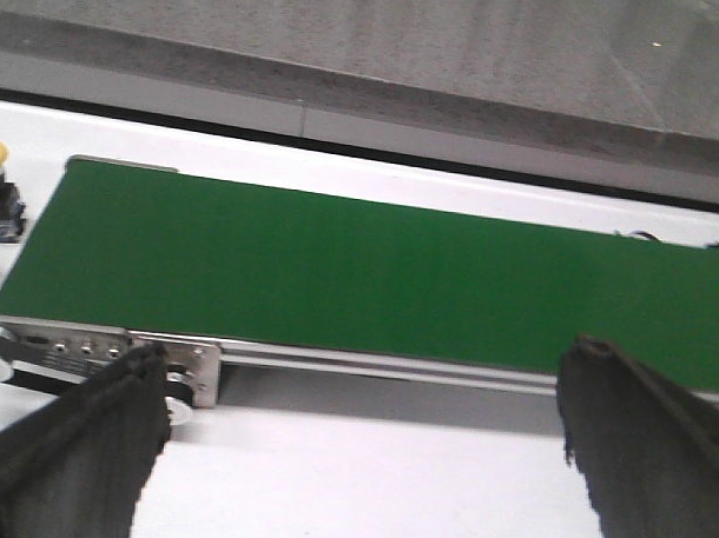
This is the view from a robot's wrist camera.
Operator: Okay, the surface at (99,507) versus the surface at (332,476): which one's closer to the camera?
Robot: The surface at (99,507)
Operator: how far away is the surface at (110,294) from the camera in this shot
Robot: ~352 millimeters
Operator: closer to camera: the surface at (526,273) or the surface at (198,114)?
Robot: The surface at (526,273)
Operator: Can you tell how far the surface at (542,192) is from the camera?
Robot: ~643 millimeters
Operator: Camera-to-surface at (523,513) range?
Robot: ~379 millimeters
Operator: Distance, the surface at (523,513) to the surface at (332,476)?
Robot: ~125 millimeters
